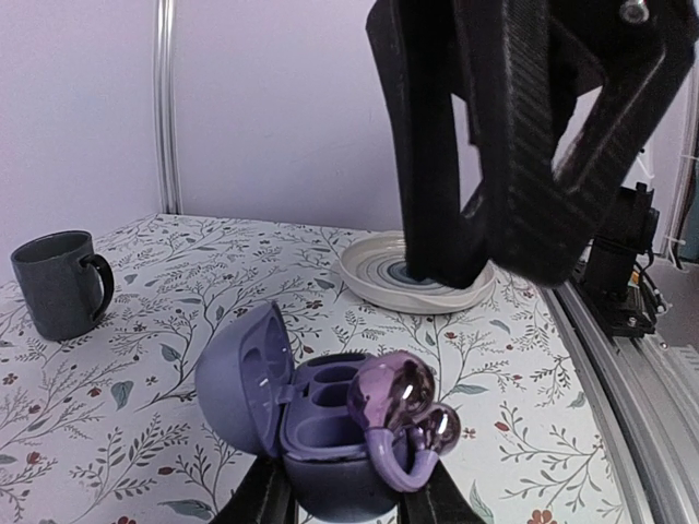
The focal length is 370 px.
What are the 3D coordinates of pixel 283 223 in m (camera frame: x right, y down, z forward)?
(-0.111, -0.060, 0.650)

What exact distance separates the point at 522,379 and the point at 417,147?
0.27 metres

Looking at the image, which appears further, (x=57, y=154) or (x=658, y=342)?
(x=57, y=154)

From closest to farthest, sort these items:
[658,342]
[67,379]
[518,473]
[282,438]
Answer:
[282,438]
[518,473]
[67,379]
[658,342]

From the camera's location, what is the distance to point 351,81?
582 mm

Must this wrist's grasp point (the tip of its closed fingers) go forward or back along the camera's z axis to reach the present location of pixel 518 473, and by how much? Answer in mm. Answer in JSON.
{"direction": "forward", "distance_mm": 92}

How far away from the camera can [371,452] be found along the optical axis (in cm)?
6.2

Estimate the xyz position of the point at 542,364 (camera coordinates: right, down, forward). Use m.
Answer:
(0.171, 0.094, 0.286)

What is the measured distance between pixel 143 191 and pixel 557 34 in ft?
2.52

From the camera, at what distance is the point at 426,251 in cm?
6.7

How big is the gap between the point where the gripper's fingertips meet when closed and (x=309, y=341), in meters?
0.23

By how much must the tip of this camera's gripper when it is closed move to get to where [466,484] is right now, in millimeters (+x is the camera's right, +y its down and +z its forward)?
(70, 81, 88)

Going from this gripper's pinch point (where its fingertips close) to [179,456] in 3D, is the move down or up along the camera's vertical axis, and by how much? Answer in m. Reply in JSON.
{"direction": "down", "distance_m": 0.072}

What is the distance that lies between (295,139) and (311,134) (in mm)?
32

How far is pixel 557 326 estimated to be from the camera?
13.38 inches

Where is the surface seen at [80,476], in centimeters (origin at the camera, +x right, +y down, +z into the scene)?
(-16.5, 13.6, 16.2)

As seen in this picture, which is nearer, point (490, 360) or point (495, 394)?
point (495, 394)

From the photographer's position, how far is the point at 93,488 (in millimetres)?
156

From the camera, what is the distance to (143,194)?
2.217ft

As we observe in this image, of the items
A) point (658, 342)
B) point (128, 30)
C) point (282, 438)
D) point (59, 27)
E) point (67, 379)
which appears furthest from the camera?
point (128, 30)

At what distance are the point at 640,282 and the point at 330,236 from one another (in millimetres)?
477

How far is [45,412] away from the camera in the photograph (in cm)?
20.2

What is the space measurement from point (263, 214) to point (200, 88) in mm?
289

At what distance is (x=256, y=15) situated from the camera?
57.3 cm

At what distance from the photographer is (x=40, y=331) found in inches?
11.00

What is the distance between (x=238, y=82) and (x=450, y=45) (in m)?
0.66

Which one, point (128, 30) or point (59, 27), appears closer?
point (59, 27)
